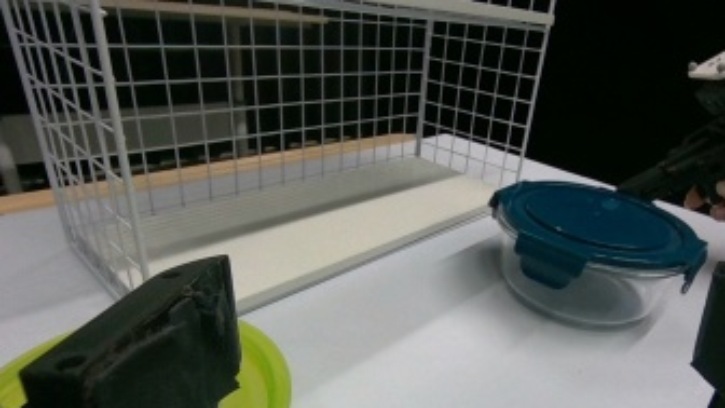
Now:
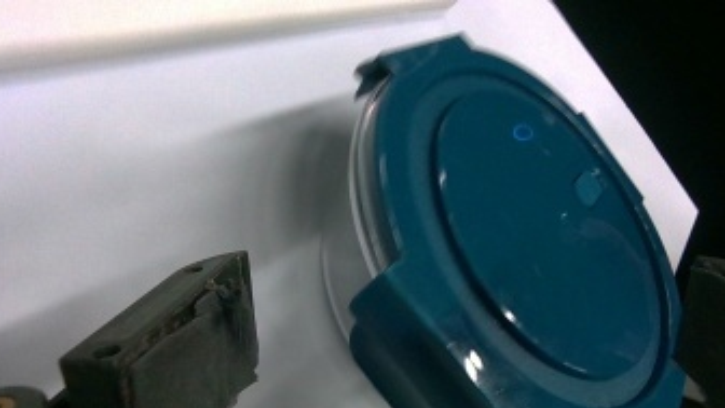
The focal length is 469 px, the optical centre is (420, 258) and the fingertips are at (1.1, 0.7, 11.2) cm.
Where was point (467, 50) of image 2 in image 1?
[530, 183]
